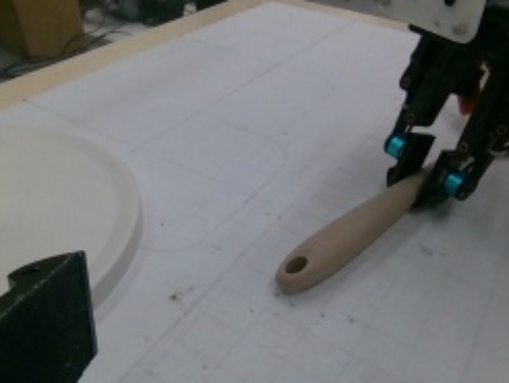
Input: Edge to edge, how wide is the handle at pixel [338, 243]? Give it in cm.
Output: ~2.2 cm
